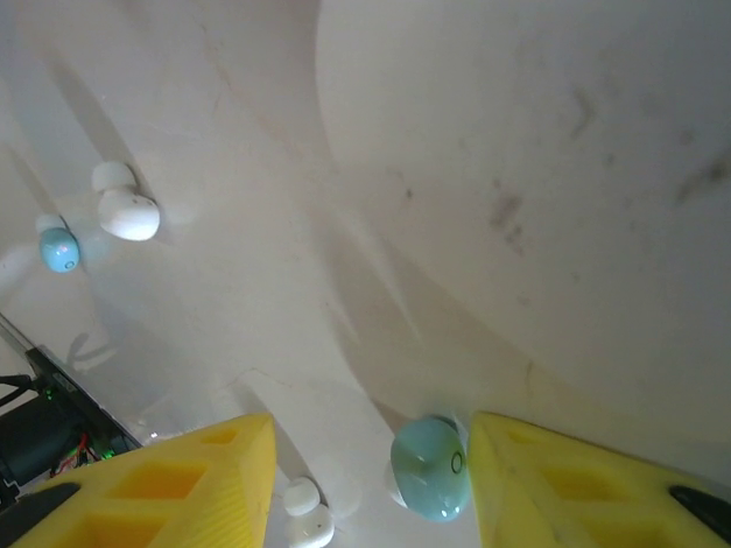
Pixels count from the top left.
Which is farther away in this picture, pixel x=91, y=261 or pixel x=288, y=437?
1. pixel x=91, y=261
2. pixel x=288, y=437
1. pixel x=91, y=261
Checking: how far is pixel x=177, y=490 from my camera right now?
1. 7.3 cm
2. 14.5 cm
3. 10.3 cm
1. 7.3 cm
Which is closer to where the photo was taken from, pixel x=526, y=464 or pixel x=204, y=399?
1. pixel x=204, y=399
2. pixel x=526, y=464
2. pixel x=526, y=464
Which is the more faraway one, pixel x=687, y=468 or pixel x=184, y=244?
1. pixel x=184, y=244
2. pixel x=687, y=468
1. pixel x=184, y=244
